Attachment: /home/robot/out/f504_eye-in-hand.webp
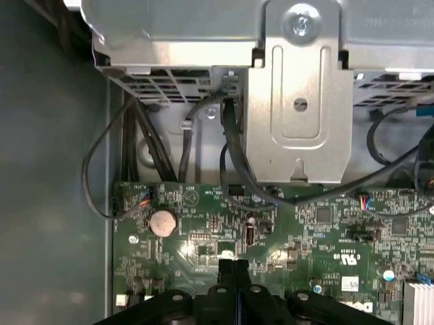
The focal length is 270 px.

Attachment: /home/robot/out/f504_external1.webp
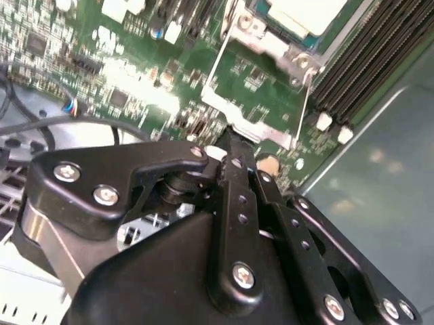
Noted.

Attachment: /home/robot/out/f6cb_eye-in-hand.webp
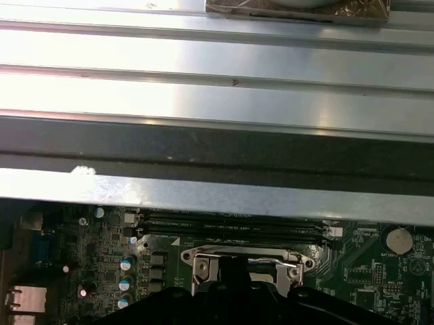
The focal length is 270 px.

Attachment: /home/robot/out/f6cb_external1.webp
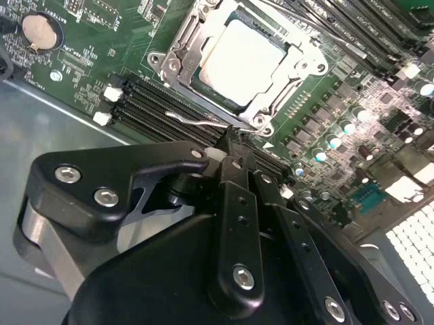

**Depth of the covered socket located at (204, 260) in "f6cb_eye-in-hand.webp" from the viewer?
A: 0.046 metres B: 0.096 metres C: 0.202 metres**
C

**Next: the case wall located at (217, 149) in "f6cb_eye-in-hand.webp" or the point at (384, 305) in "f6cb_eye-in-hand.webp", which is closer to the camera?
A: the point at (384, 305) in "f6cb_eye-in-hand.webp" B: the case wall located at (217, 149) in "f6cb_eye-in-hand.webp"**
B

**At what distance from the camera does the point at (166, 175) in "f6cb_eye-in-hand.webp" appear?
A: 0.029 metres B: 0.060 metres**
B

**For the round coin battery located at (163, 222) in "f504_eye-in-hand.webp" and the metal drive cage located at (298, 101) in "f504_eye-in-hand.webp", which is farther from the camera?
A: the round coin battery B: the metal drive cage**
A

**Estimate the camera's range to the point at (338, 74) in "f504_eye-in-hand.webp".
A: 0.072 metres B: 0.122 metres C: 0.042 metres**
B

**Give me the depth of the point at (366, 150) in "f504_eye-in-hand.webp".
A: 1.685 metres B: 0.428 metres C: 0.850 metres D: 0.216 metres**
D

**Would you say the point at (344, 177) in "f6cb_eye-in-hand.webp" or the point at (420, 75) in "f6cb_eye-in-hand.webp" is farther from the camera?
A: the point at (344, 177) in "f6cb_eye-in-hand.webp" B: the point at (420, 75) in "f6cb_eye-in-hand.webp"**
B

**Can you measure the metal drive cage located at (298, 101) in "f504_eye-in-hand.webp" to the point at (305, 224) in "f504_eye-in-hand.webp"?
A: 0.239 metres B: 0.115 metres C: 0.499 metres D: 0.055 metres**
B

